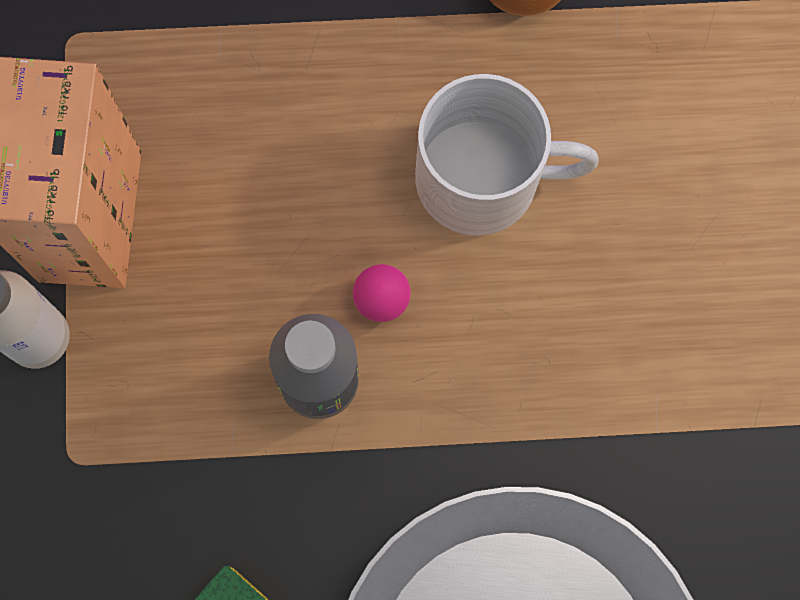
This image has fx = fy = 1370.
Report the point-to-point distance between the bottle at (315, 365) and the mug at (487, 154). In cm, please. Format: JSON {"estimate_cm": 24.0}
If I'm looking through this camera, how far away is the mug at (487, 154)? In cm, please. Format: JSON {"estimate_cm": 97.6}
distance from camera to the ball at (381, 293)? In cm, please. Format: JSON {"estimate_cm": 91.6}
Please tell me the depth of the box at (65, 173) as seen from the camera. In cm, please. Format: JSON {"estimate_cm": 80.5}
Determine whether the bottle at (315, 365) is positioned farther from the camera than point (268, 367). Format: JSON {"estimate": false}
